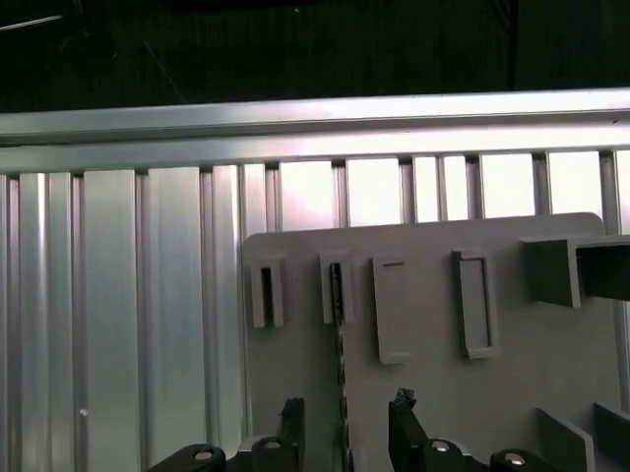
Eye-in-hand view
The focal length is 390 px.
point (254,68) vs the ram stick @ (342,345) farther	Point (254,68).
farther item, point (106,217) vs point (120,91)	Point (120,91).
depth reading for point (400,196)	0.23 m.
est. distance the ram stick @ (342,345) to point (124,415)	0.14 m.
farther item, point (462,47) vs point (124,415)	Point (462,47).
point (611,432) to point (400,196) straight line	0.17 m.
true distance point (106,217) to point (462,47)	1.06 m.
